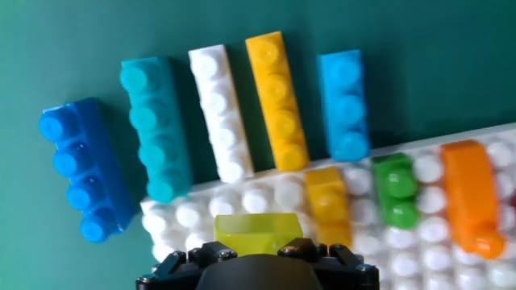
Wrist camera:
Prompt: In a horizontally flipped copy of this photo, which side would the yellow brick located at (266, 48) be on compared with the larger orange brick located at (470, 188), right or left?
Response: Right.

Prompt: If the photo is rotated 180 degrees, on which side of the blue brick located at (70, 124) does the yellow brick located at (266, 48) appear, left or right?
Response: Left.

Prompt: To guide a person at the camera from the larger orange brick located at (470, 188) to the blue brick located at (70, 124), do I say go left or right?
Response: Left.

